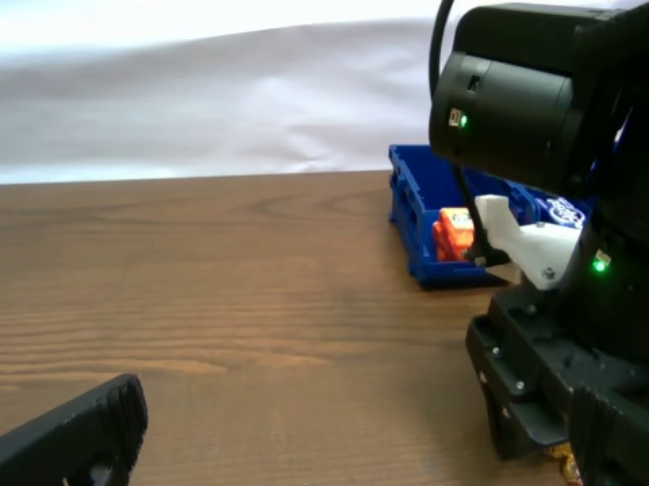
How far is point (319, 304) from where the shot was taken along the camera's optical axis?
37.9cm

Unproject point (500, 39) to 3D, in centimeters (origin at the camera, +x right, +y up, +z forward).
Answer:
(6.6, 7.5, 15.9)

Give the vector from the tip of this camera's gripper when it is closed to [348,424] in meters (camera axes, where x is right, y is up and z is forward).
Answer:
(0.010, -0.080, 0.182)

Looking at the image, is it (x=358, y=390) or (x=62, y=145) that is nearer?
(x=358, y=390)

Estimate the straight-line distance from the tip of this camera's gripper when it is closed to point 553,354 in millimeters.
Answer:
126

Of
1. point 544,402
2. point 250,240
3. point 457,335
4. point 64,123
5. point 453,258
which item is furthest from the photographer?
point 64,123

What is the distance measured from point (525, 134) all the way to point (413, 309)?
23.4 cm

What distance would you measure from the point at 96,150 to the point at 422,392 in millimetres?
511

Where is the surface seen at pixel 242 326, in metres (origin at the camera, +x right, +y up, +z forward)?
(-0.065, -0.067, 0.358)

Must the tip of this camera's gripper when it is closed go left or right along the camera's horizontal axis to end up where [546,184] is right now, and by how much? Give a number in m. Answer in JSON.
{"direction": "right", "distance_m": 0.079}

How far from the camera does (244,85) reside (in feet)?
1.795

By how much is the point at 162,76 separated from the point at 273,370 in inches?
15.67

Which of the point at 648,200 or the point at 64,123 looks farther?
the point at 64,123

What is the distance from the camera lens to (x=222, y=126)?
0.574 meters

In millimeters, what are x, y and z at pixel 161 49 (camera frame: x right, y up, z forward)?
(-189, 227, 521)

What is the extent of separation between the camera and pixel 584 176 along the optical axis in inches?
6.12

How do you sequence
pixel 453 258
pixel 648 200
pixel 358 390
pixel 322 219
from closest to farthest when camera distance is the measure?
pixel 648 200 < pixel 358 390 < pixel 453 258 < pixel 322 219

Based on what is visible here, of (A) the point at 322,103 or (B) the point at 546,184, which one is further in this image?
(A) the point at 322,103

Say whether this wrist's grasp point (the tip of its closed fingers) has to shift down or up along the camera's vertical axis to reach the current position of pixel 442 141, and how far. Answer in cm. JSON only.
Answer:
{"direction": "up", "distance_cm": 7.8}

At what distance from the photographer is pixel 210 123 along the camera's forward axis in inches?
22.46

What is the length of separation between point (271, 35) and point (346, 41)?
9.0 centimetres

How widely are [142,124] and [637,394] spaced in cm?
57.4

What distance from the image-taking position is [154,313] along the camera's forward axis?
37.2 centimetres

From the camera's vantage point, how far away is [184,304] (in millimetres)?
382

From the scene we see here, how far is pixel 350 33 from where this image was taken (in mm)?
520

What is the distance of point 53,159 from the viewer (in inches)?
23.02
